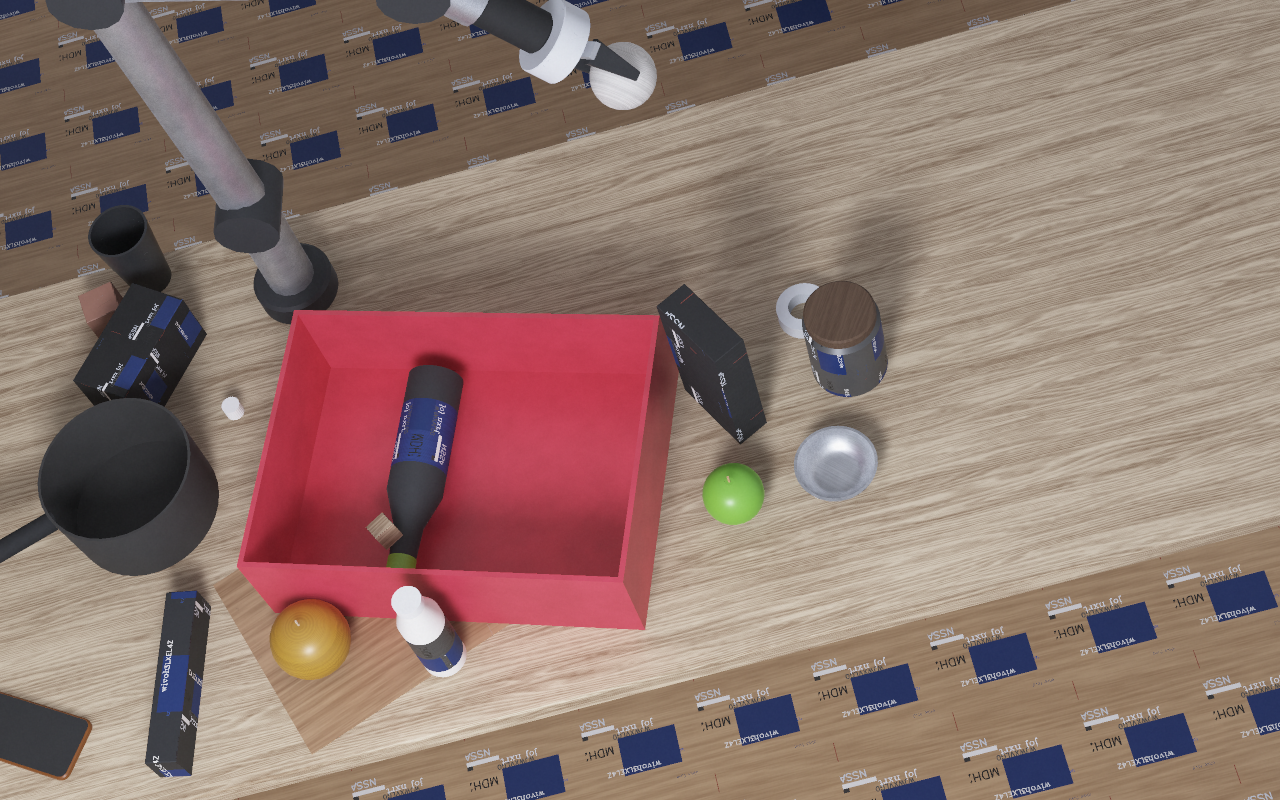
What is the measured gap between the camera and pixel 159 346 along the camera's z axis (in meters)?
2.45

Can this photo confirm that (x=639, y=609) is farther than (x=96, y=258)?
No

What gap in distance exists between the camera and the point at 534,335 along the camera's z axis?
234.9 cm

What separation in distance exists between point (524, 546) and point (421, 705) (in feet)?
0.65

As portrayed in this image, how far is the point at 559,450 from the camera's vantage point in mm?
2370

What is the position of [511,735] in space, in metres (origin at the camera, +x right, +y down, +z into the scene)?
(-0.184, 0.479, 3.170)

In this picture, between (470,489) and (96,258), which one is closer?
(470,489)

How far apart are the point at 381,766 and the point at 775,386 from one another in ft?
3.64

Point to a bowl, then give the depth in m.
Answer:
(835,463), 2.302 m

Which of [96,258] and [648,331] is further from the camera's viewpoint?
[96,258]

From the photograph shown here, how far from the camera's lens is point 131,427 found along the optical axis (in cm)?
244.0

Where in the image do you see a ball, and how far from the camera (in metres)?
(624,87), 2.165 metres

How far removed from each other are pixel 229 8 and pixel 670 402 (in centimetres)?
187.9

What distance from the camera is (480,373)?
2.43 m

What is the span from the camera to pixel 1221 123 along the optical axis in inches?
95.17

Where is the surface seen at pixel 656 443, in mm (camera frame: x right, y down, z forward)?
(17, 45, 2289)

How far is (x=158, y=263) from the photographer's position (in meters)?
2.53

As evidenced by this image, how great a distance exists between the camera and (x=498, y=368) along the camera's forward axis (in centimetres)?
242.5

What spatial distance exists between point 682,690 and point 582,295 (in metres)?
0.88
